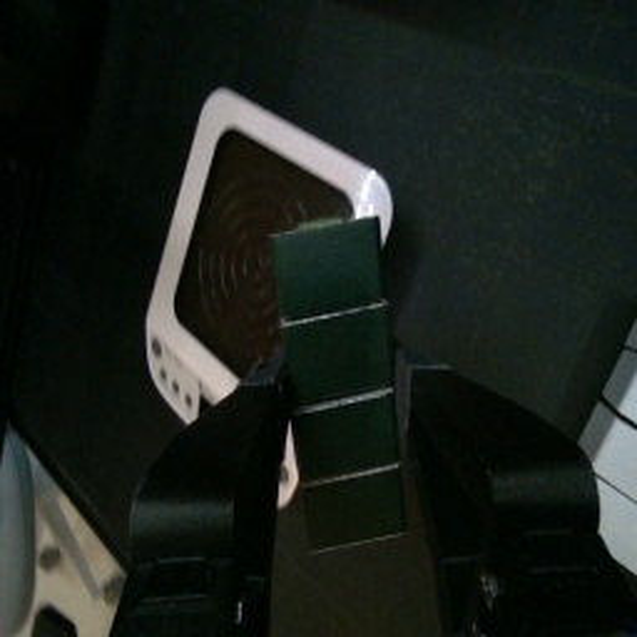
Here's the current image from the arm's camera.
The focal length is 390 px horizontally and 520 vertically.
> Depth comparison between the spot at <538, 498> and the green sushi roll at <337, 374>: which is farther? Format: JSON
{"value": "green sushi roll at <337, 374>"}
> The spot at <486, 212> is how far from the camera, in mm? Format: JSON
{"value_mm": 217}
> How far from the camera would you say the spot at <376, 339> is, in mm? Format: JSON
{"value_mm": 127}
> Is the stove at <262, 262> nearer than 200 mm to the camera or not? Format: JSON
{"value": false}
